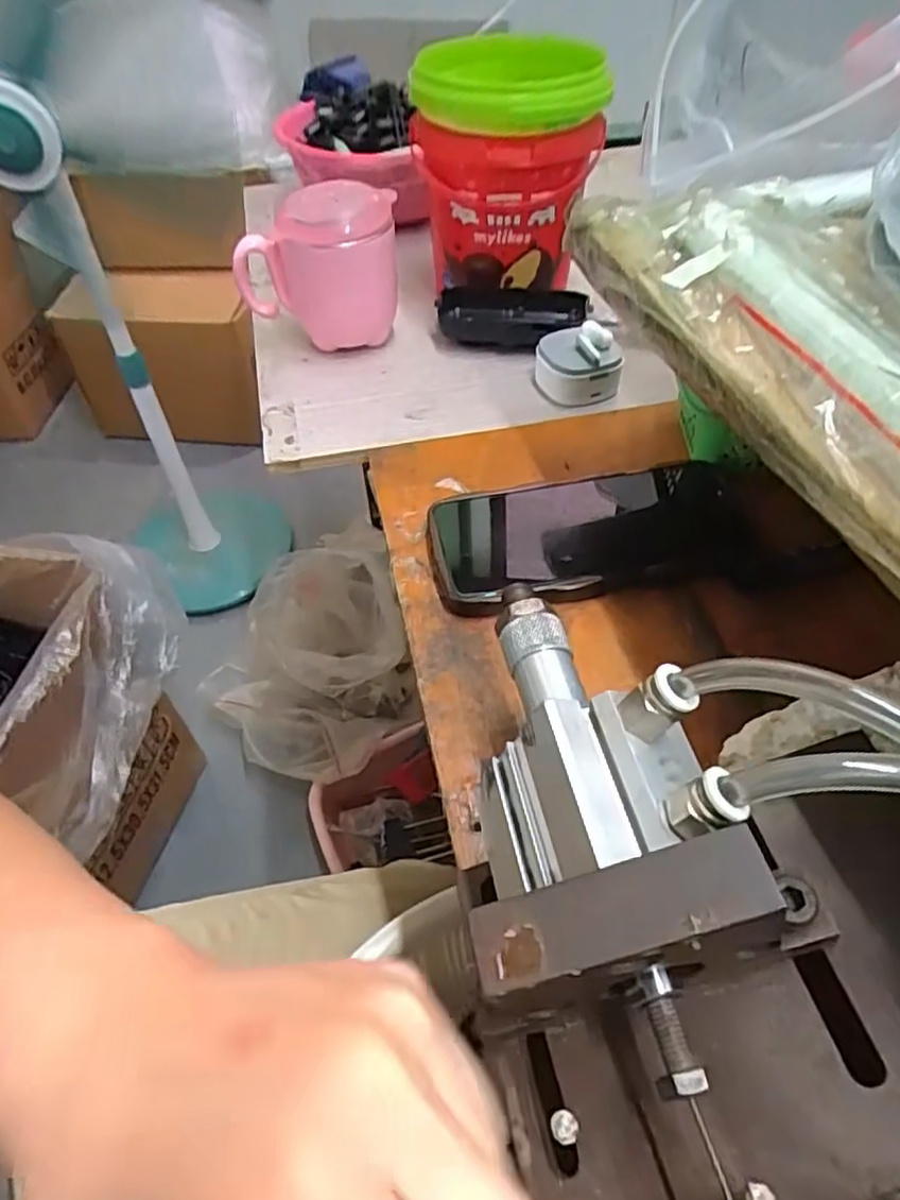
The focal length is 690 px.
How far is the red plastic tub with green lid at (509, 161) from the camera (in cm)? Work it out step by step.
Endpoints: (509, 33), (509, 288)
True size ≈ 19.5 cm
Size in pixels = 288 - 33 = 255 px
Distance from the camera = focal length × true size / size in pixels = 690 × 19.5 / 255 = 52.8 cm
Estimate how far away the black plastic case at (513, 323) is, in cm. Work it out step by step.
Endpoints: (437, 314), (586, 319)
True size ≈ 11.4 cm
Size in pixels = √((586 - 437)² + (319 - 314)²) = 149 px
Distance from the camera = focal length × true size / size in pixels = 690 × 11.4 / 149 = 52.8 cm
